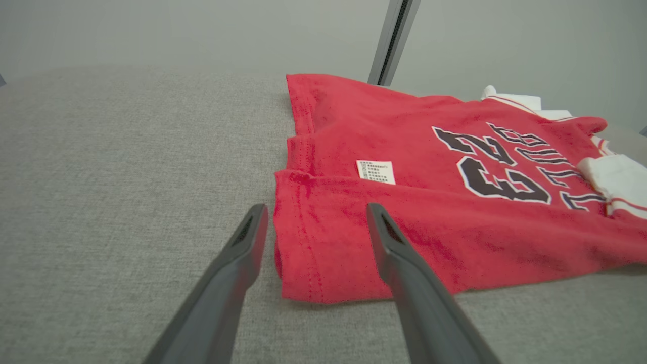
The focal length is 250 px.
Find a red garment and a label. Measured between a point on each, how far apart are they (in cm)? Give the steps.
Red garment: pixel (488, 200), depth ≈ 17.4 cm
Label: pixel (376, 171), depth ≈ 17.5 cm
Offset across the image ≈ 8.3 cm
Depth offset = 17.5 − 17.4 = 0.1 cm
Distance = √(offset across the image² + depth offset²) = √(8.3² + 0.1²) = 8.3 cm
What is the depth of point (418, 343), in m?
0.062
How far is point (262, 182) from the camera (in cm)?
17.1
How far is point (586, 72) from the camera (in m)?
0.682
